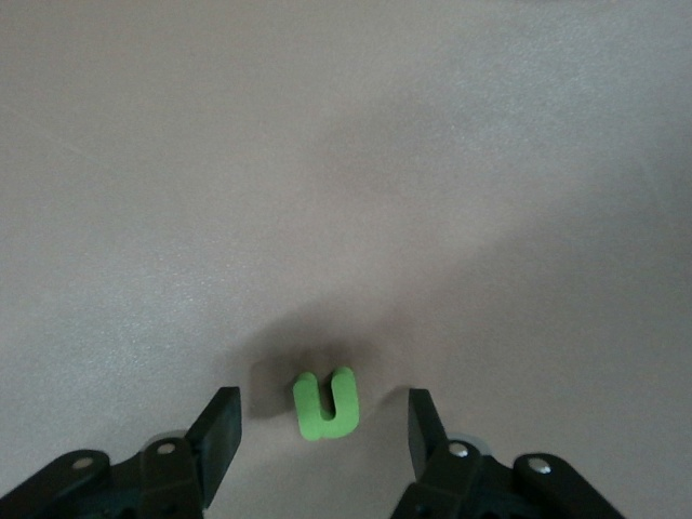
The range from the camera to the spot at x=359, y=411 is 153 mm.
The range from the camera to the spot at x=65, y=271 is 160 mm.
The range from the camera to the spot at x=368, y=350 is 160 mm.
The range from the camera to the spot at x=450, y=265 is 156 mm.
The range from the camera to the spot at x=181, y=457 is 109 mm.
The range from the camera to the spot at x=491, y=247 is 155 mm.
In this image, the depth of the spot at x=462, y=332 is roughly 158 mm.
Measured in 3D, the distance from the spot at x=462, y=332 to the spot at x=359, y=411 is 48 mm.
